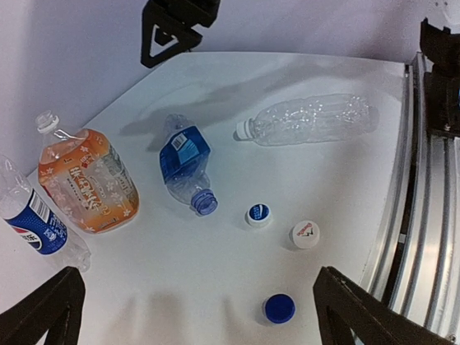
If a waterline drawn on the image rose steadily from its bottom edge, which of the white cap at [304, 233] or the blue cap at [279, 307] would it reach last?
the white cap
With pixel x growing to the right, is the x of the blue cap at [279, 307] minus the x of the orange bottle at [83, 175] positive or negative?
positive
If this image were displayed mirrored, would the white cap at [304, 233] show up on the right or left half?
left
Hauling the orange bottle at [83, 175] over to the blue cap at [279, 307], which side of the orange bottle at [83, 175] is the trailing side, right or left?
left
